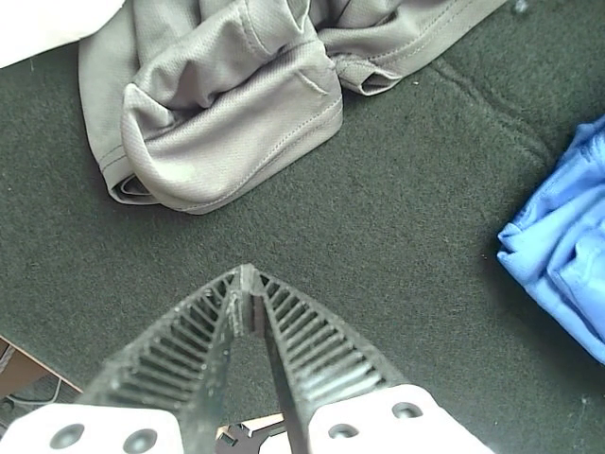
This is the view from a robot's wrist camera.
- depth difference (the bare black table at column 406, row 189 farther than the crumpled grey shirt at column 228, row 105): 4.4 cm
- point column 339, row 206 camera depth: 25.1 cm
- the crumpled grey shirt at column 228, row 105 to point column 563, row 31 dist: 17.3 cm
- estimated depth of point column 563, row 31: 21.7 cm
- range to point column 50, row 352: 28.3 cm
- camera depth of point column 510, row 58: 22.4 cm
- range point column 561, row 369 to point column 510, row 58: 17.9 cm
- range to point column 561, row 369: 25.2 cm
